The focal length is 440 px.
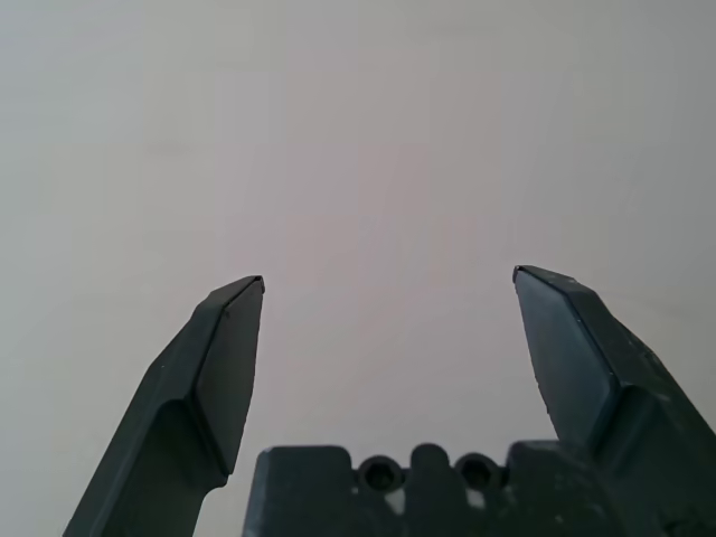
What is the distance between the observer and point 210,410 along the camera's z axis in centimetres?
8.2

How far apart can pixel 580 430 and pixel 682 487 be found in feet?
0.07

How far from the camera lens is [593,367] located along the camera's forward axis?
0.08m

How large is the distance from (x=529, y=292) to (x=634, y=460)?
46 millimetres

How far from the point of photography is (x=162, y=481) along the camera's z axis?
0.237 ft

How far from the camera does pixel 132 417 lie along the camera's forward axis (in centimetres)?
7.2

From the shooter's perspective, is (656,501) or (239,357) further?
(239,357)

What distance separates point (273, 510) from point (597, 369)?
60mm

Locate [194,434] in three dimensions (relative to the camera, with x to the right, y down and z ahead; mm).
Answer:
(-30, 30, 80)

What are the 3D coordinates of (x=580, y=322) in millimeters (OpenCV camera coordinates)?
(44, 10, 87)

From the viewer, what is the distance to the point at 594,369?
80mm

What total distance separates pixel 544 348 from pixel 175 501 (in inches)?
3.25

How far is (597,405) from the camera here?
78 mm

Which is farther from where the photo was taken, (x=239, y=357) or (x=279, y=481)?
(x=239, y=357)

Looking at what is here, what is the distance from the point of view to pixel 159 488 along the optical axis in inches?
2.79

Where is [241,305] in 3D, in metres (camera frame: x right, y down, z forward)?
(-0.028, 0.008, 0.107)

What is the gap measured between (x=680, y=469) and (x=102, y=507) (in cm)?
8.2

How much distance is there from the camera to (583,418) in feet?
0.27

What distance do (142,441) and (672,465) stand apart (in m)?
0.08

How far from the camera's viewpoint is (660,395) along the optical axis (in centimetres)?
7.0
